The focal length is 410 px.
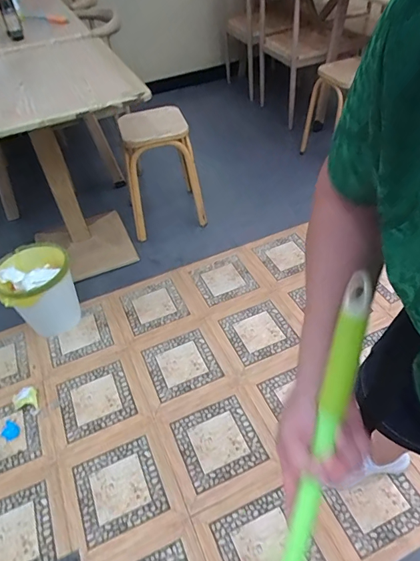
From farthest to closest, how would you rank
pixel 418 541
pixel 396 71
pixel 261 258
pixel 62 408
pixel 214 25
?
pixel 214 25 → pixel 261 258 → pixel 62 408 → pixel 418 541 → pixel 396 71

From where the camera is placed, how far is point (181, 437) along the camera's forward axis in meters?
1.198

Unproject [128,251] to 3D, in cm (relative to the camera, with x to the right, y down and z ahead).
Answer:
(-34.4, -12.2, 173.6)

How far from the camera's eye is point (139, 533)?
3.383 feet

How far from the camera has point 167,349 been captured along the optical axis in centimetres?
141.0

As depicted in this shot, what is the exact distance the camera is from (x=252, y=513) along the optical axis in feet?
3.427

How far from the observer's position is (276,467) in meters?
1.119

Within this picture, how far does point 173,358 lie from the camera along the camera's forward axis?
4.526 ft

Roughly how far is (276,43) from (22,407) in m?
2.152

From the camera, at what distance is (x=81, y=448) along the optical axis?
119.3 cm

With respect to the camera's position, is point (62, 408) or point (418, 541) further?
point (62, 408)

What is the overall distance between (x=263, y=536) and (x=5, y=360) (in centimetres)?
100.5

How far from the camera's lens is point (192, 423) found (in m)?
1.225

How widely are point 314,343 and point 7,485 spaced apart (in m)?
1.108

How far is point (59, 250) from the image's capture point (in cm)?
148.3

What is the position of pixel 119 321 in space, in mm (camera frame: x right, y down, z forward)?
(-331, 151, 1510)

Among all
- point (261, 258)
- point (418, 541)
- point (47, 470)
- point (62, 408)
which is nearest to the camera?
point (418, 541)

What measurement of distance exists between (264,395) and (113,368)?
19.86 inches

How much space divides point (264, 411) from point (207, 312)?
41.6 cm

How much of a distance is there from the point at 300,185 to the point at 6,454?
1697mm

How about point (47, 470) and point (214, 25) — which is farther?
point (214, 25)

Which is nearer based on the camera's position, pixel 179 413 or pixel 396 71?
pixel 396 71

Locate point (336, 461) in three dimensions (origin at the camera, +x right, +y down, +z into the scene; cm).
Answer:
(11.5, 16.5, 37.3)
